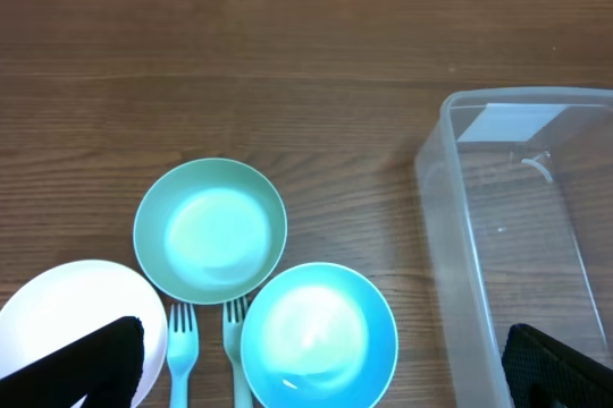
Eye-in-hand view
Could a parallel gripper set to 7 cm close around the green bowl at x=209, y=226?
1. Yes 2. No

2. No

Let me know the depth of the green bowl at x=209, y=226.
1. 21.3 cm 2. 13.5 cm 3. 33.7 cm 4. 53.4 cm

3. 33.7 cm

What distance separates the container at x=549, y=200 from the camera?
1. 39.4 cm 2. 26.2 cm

1. 39.4 cm

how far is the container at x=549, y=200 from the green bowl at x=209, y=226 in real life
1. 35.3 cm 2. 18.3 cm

1. 35.3 cm

